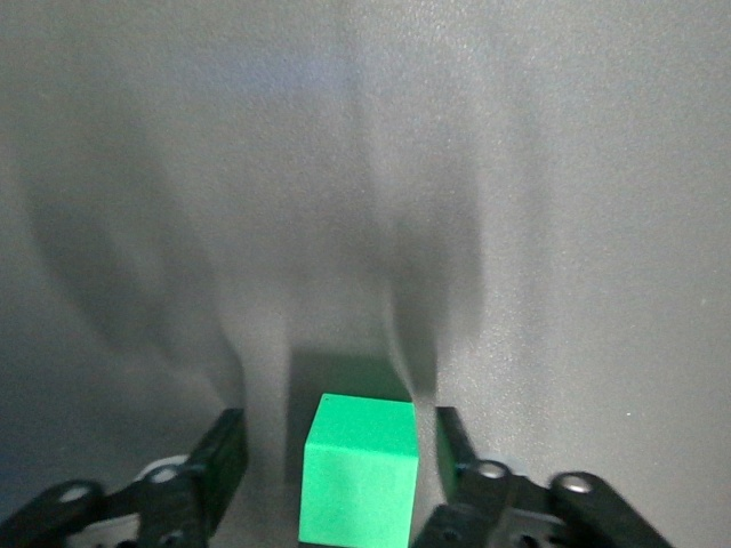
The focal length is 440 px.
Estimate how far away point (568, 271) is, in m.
0.151
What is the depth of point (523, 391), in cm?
16.4
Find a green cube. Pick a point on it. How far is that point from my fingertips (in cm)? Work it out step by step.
Where the fingertips would meet: pixel (341, 446), depth ≈ 16.4 cm
Green cube: pixel (361, 448), depth ≈ 12.8 cm
Forward = object depth − fingertip depth = 12.8 − 16.4 = -3.6 cm
Right of the fingertips ≈ 0.8 cm
Down from the fingertips ≈ -1.3 cm
Straight-line distance = √(forward² + right² + down²) = √((-3.6)² + 0.8² + (-1.3)²) = 3.9 cm
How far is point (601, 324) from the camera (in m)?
0.156
